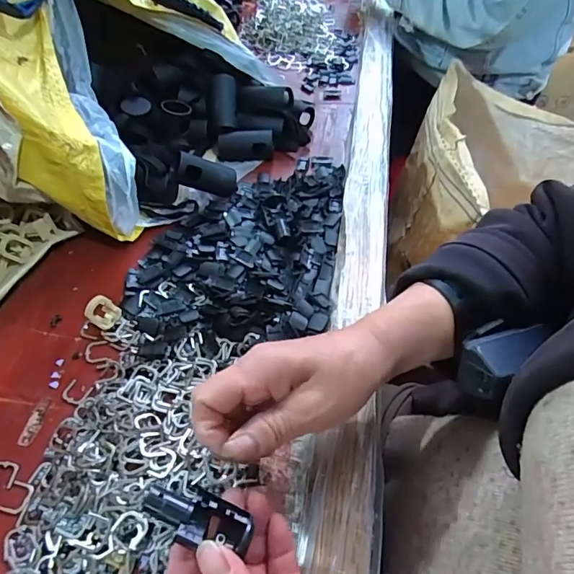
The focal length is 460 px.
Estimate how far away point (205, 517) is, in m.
0.21
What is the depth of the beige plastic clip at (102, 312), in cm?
37.3
